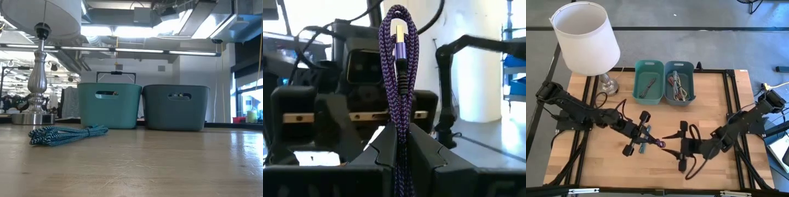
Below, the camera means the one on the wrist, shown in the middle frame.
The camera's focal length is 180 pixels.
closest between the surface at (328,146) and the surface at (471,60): the surface at (328,146)
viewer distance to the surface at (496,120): 326.7 centimetres
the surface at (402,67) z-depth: 10.2 centimetres
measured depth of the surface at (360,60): 20.1 centimetres
